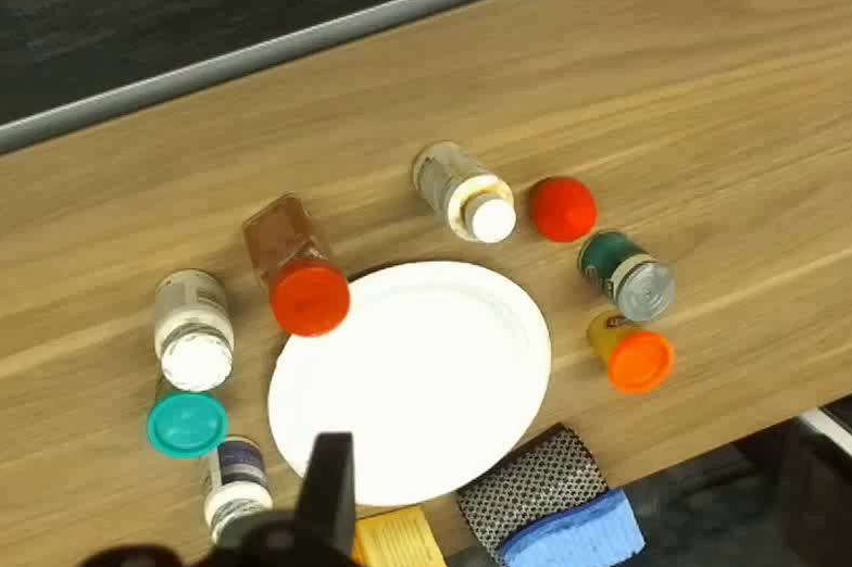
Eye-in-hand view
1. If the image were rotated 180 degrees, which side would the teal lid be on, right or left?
Right.
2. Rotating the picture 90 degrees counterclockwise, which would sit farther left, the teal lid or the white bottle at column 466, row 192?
The white bottle.
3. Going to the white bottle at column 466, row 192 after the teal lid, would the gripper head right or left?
Right.
